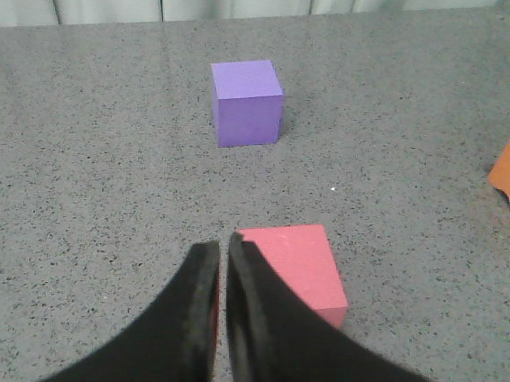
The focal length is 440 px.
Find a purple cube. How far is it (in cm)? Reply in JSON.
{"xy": [249, 95], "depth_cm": 40.5}
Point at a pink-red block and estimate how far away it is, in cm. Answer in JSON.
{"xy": [296, 250], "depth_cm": 28.6}
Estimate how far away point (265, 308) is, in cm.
8.2
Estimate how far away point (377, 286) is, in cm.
33.6
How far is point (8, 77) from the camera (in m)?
0.528
